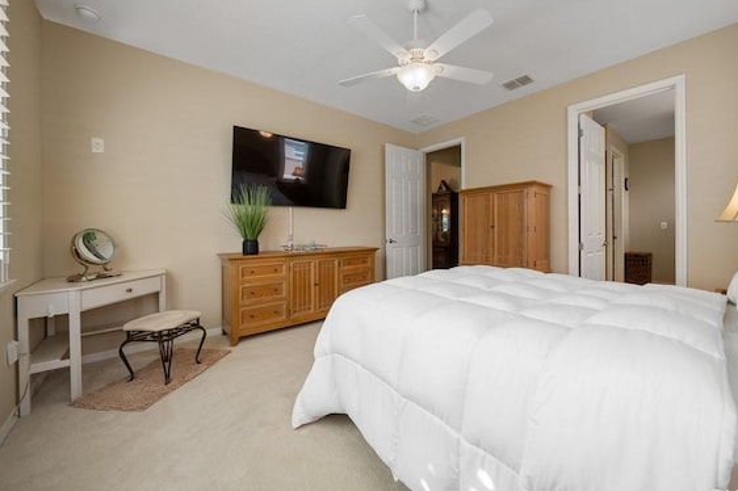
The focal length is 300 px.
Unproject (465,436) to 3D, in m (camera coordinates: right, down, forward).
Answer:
(0.31, 0.61, 0.98)

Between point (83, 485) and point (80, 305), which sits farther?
point (80, 305)

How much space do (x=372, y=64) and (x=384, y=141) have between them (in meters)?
1.70

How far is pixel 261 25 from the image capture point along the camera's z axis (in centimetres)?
242

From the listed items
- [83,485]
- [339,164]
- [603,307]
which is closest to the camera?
[603,307]

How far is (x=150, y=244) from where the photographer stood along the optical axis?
9.54 feet

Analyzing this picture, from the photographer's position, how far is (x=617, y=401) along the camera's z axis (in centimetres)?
70

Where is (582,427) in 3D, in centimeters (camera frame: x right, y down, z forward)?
(53, 45, 73)

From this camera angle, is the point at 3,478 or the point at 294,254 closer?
the point at 3,478

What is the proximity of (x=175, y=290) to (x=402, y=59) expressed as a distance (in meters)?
2.87

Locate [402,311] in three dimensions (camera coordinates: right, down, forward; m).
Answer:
(0.15, 0.29, 1.33)

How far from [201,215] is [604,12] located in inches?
153

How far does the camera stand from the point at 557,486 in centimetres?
76

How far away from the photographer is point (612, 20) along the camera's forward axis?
7.03 ft

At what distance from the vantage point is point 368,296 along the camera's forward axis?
5.22 ft

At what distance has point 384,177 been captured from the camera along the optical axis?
4.58 metres

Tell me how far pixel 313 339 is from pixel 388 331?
1.91m

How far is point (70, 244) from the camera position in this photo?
2588 millimetres

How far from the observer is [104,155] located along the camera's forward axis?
8.85 feet

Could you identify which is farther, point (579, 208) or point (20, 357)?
point (579, 208)

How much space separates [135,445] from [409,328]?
154 cm

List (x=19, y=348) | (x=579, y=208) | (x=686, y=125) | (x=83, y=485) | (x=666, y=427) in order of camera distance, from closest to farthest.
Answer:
(x=666, y=427) → (x=83, y=485) → (x=19, y=348) → (x=686, y=125) → (x=579, y=208)

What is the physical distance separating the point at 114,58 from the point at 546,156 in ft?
14.2
